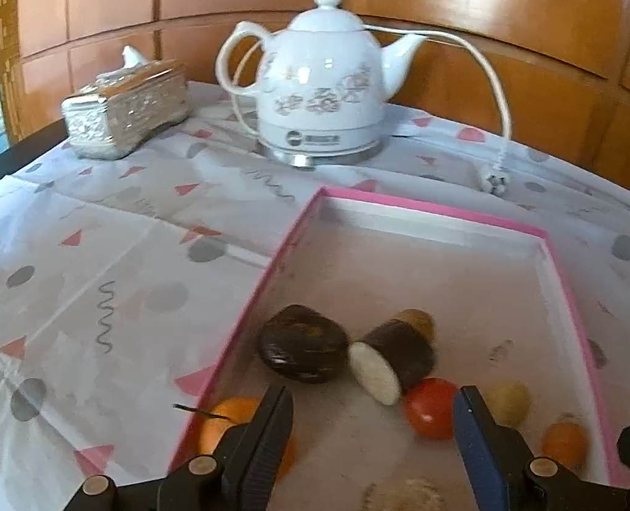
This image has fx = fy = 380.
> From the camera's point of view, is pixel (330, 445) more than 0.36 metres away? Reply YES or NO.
NO
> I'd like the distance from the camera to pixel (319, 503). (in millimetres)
136
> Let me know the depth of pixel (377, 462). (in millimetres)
151
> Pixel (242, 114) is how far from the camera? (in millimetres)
487
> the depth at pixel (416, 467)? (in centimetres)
14.8
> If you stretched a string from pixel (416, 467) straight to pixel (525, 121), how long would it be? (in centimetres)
46.4
